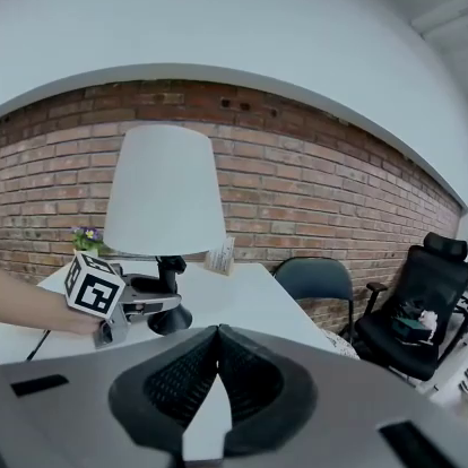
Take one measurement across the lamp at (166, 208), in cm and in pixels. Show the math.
Physical size: about 16.9 cm
Endpoints: (107, 208), (221, 208)
Size in the image = 221 - 107 = 114 px
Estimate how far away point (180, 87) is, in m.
0.488
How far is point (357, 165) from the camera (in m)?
0.667
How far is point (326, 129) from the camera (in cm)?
60.0
